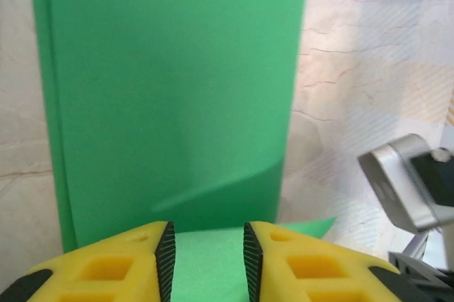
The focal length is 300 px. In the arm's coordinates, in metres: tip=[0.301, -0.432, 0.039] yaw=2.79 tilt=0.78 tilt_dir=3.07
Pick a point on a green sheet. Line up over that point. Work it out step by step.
Green sheet: pixel (168, 36)
Where the gripper would land: (174, 214)
Offset right in the picture ~ -0.001 m
Offset up in the picture ~ 0.059 m
Picture right, in the arm's axes = (cos(yaw), sin(yaw)) = (cos(2.79), sin(2.79)) = (-0.939, 0.344)
Picture up, in the arm's axes = (-sin(yaw), cos(yaw)) = (-0.344, -0.939)
Move = offset right * picture right + offset up * picture up = -0.001 * (-0.939, 0.344) + 0.059 * (-0.344, -0.939) = (-0.019, -0.056) m
Target = tip + move = (0.301, -0.432) + (-0.019, -0.056) = (0.282, -0.488) m
Distance to move = sqrt((-0.019)**2 + (-0.056)**2) = 0.059 m
Lined up already (within 0.02 m)? 0.059 >= 0.02, so no
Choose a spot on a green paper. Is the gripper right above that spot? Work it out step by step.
Green paper: pixel (209, 278)
Where the gripper would land: (174, 214)
Offset right in the picture ~ 0.018 m
Offset up in the picture ~ -0.038 m
Picture right, in the arm's axes = (cos(yaw), sin(yaw)) = (cos(2.79), sin(2.79)) = (-0.939, 0.344)
Picture up, in the arm's axes = (-sin(yaw), cos(yaw)) = (-0.344, -0.939)
Move = offset right * picture right + offset up * picture up = 0.018 * (-0.939, 0.344) + (-0.038) * (-0.344, -0.939) = (-0.004, 0.042) m
Target = tip + move = (0.301, -0.432) + (-0.004, 0.042) = (0.297, -0.390) m
Distance to move = sqrt((-0.004)**2 + 0.042**2) = 0.042 m
Lined up (within 0.02 m)? 0.042 >= 0.02, so no
